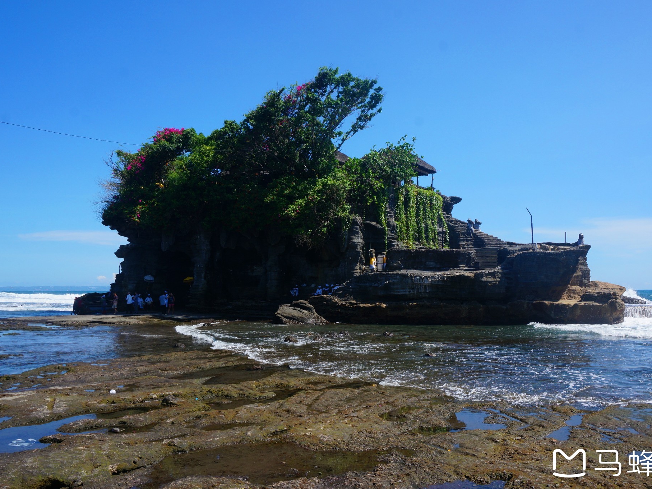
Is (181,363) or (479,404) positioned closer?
(479,404)

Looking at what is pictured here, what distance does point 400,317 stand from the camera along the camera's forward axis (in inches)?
880

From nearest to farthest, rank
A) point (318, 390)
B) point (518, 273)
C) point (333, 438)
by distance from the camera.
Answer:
point (333, 438) < point (318, 390) < point (518, 273)

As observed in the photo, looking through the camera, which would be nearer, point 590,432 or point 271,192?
point 590,432

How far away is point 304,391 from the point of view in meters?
7.47

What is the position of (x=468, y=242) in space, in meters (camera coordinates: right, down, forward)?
(10.17, -0.13, 30.71)

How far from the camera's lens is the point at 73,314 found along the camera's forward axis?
96.8ft

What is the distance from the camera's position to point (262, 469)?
169 inches

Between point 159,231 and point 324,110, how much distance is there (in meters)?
13.3

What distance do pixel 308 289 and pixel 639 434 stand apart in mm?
21568

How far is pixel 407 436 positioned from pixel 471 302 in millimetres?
17993

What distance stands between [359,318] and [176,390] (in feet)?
51.8

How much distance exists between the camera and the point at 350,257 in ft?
79.9

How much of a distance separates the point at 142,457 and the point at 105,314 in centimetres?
2544

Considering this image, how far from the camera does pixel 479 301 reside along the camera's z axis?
72.7 feet

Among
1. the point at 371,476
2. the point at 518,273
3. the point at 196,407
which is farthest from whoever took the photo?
the point at 518,273

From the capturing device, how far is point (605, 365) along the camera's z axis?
33.7ft

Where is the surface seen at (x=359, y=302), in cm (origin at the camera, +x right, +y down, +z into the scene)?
(174, 302, 2241)

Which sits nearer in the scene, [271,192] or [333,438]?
[333,438]

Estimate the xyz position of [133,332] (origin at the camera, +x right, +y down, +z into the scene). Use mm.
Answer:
(-7969, 3646, 17846)

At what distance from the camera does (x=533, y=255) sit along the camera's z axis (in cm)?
2143

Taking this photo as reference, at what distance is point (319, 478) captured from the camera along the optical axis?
412 centimetres

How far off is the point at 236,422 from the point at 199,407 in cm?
91
